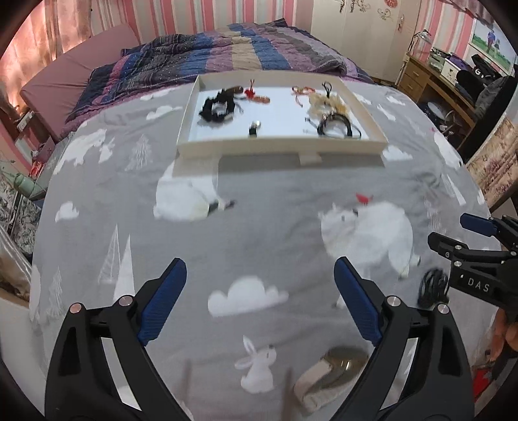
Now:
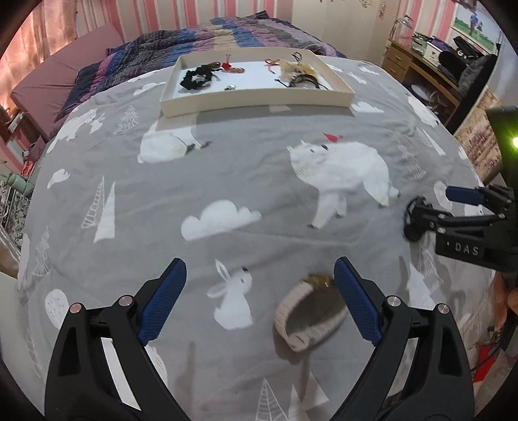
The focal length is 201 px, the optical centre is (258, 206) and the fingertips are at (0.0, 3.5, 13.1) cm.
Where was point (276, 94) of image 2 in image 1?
[308, 144]
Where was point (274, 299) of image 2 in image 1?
[295, 370]
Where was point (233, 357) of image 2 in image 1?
[255, 412]
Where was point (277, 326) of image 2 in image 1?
[295, 391]
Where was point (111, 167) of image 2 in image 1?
[124, 215]
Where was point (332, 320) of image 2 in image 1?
[343, 387]
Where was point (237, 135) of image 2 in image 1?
[264, 194]
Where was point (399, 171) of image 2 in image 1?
[423, 233]
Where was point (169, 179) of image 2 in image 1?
[191, 245]
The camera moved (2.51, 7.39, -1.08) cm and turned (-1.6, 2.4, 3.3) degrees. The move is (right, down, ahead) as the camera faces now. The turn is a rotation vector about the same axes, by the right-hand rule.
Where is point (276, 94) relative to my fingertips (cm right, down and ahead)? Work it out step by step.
In image 1: (308, 144)
Lens distortion: too large to triangulate
Depth ≈ 27.6 cm
Right of the camera ≈ 2.8 cm
Down from the camera ≈ -17.4 cm
From the fingertips = (right, down, depth) - fingertips = (2.8, -17.4, 27.6) - (0.0, 3.5, 13.1) = (2.8, -20.9, 14.5) cm
Between the fingers? no
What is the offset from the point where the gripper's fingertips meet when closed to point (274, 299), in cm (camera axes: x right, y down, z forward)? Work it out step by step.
In image 1: (295, 370)
Lens distortion: too large to triangulate
Depth ≈ 16.4 cm
Right of the camera ≈ 1.4 cm
Down from the camera ≈ 8.2 cm
From the fingertips = (right, down, depth) - fingertips = (1.4, 8.2, 16.4) - (0.0, 3.5, 13.1) = (1.4, 4.7, 3.3) cm
Between the fingers? no
